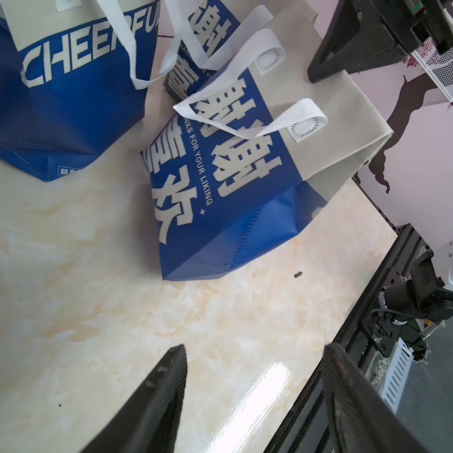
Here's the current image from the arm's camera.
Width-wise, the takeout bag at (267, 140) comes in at 9.3 in.
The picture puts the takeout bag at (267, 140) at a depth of 9.2 in.
